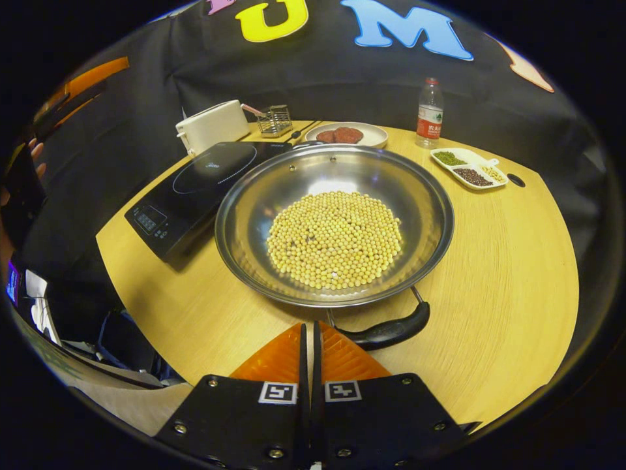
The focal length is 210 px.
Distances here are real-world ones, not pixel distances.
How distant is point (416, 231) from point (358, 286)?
0.331 ft

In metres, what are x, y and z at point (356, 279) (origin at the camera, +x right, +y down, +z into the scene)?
(0.047, 0.054, 0.216)

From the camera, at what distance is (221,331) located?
0.652ft

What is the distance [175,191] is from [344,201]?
0.312 metres

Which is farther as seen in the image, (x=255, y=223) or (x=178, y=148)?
(x=178, y=148)

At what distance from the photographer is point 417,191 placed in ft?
0.782

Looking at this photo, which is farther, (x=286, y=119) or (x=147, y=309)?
(x=286, y=119)

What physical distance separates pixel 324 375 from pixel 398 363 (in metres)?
0.126

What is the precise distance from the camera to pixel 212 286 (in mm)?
241

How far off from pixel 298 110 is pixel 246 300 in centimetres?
73.7

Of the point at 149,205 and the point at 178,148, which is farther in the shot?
the point at 178,148

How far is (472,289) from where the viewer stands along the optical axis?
0.629 feet

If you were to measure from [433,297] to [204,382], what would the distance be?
0.753ft

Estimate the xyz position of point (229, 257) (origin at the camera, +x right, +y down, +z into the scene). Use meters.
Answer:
(-0.079, 0.024, 0.185)

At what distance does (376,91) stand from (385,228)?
54.6 centimetres

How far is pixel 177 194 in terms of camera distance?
0.320 meters

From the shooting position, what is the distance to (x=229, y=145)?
1.482 ft

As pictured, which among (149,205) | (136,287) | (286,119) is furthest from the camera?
(286,119)

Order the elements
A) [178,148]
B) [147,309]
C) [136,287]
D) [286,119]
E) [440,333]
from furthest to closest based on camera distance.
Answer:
1. [178,148]
2. [286,119]
3. [136,287]
4. [147,309]
5. [440,333]

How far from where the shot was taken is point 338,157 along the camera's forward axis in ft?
0.983

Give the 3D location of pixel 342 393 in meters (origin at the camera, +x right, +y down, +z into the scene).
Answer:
(0.013, 0.070, 0.059)

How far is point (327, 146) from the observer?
296 millimetres

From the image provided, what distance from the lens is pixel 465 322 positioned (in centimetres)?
16.6
